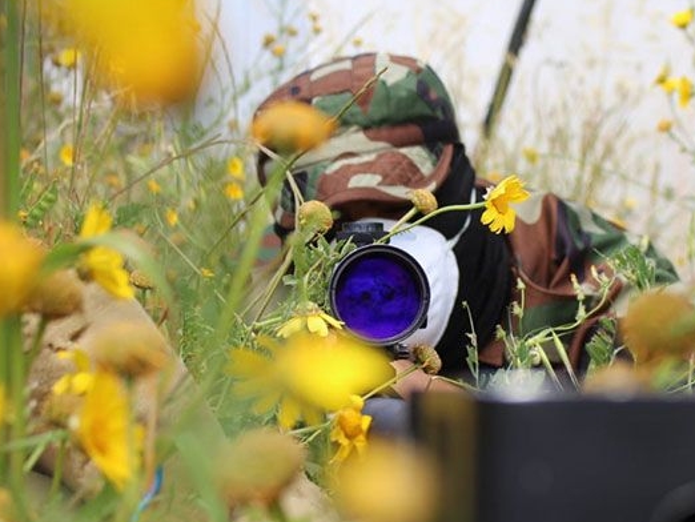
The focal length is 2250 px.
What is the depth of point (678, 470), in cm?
68.7
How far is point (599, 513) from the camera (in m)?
0.685
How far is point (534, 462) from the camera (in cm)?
68.4
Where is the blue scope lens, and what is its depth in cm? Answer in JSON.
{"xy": [380, 293], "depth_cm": 128.3}
